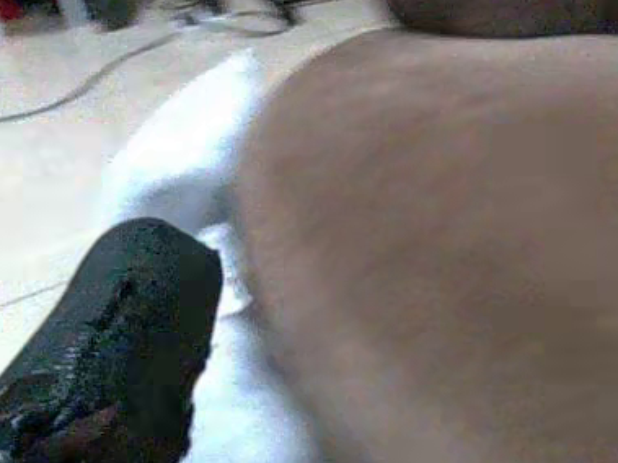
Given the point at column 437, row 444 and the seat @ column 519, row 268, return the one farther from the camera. seat @ column 519, row 268
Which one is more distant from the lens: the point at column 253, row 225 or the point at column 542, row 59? point at column 542, row 59
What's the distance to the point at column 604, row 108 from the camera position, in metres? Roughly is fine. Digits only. 0.45
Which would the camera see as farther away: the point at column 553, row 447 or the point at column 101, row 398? point at column 553, row 447
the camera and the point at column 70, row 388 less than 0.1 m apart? yes
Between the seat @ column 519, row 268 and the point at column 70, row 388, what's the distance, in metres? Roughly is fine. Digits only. 0.30
